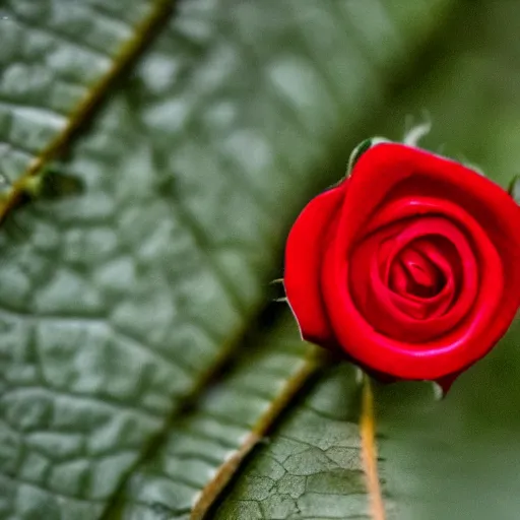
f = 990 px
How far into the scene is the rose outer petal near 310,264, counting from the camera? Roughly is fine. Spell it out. thirteen centimetres
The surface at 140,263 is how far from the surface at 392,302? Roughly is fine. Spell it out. three centimetres
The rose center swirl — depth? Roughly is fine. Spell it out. twelve centimetres
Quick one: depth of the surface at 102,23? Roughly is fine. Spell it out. thirteen centimetres
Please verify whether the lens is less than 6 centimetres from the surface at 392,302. no
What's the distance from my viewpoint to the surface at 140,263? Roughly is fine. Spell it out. thirteen centimetres
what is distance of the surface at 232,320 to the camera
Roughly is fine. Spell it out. thirteen centimetres
